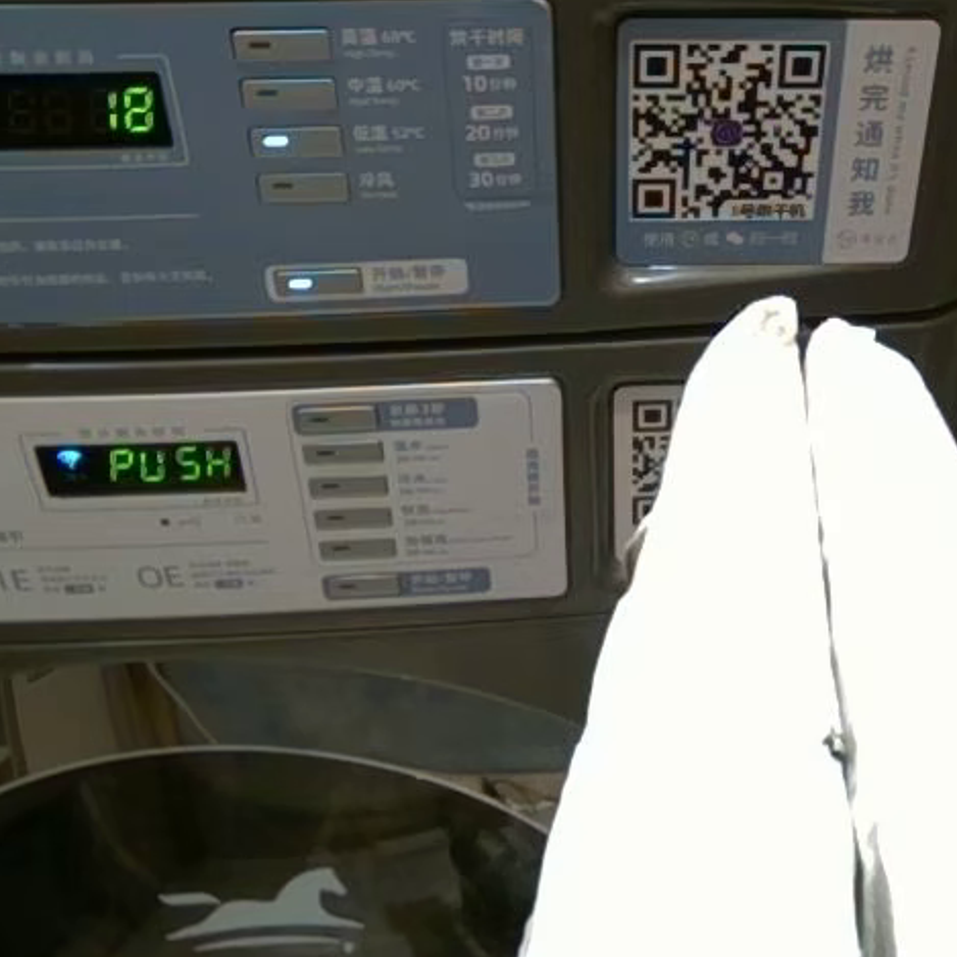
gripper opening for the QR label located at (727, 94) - 6 cm
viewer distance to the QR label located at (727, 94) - 41 cm
